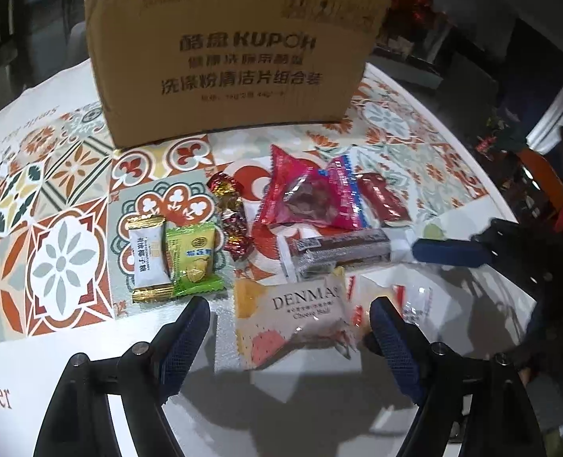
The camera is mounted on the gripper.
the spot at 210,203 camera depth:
163 millimeters
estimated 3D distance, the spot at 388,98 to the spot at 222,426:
435 millimeters
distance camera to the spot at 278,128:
220 millimeters
